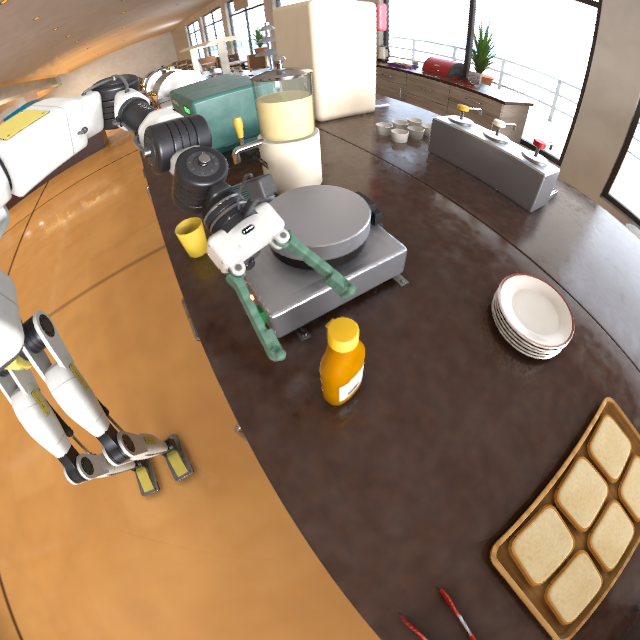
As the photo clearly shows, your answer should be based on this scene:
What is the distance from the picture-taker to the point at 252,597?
2.866 feet

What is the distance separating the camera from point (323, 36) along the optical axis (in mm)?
905

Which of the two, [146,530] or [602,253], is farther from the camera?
[146,530]

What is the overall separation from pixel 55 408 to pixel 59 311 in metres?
0.906

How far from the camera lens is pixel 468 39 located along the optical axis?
210.1 cm

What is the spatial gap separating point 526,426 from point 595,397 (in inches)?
8.06

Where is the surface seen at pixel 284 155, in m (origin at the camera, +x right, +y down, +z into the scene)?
(-0.096, -0.444, 0.744)

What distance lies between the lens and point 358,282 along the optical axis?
21.91 inches

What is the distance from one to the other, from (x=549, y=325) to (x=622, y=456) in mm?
318

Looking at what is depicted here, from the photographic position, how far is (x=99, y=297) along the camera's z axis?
75.02 inches

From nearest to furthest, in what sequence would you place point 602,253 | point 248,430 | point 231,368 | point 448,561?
1. point 448,561
2. point 248,430
3. point 231,368
4. point 602,253

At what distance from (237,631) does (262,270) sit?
142.1cm

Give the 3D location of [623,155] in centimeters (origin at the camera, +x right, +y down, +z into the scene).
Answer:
(273.4, -148.2, 148.7)

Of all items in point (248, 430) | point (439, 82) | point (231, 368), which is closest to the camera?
point (248, 430)

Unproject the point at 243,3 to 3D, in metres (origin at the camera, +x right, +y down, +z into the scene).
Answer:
(-1.955, -8.087, 4.653)

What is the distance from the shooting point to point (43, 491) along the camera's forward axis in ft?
3.493

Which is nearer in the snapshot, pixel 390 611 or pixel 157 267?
pixel 390 611

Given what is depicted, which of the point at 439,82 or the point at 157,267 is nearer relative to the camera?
the point at 157,267

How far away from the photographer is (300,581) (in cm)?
92.1

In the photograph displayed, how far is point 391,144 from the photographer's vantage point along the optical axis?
1066 mm

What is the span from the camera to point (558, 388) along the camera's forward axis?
459 mm

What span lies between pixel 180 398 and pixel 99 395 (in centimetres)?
58.0

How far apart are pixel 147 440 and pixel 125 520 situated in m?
0.608
